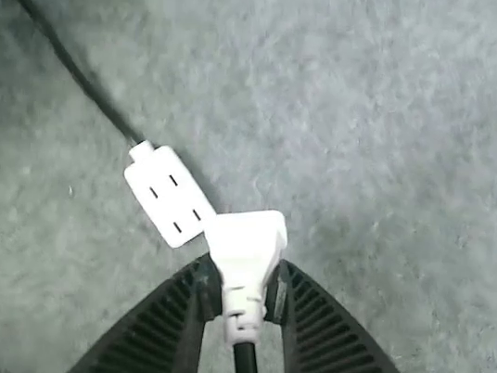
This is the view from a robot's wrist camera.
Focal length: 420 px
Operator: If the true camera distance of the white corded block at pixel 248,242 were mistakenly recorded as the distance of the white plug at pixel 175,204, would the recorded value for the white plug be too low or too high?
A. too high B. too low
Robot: B
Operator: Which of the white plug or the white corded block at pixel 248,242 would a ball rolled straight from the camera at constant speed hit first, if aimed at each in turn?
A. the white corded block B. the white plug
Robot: A
